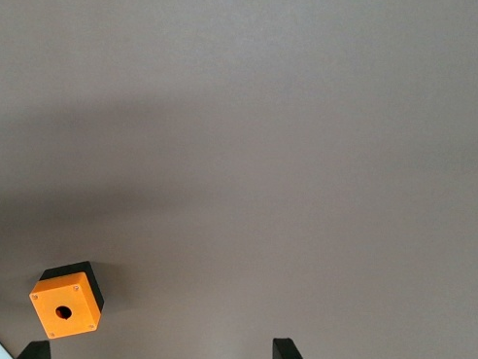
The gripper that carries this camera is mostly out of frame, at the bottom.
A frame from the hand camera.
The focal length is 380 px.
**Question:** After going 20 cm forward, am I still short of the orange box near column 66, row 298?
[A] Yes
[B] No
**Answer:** A

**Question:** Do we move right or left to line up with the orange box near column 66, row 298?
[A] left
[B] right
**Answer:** A

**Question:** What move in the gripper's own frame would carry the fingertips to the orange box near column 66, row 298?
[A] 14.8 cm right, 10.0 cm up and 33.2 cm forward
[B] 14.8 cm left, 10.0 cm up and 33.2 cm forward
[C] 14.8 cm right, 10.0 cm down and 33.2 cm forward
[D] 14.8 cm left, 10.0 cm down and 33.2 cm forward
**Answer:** D

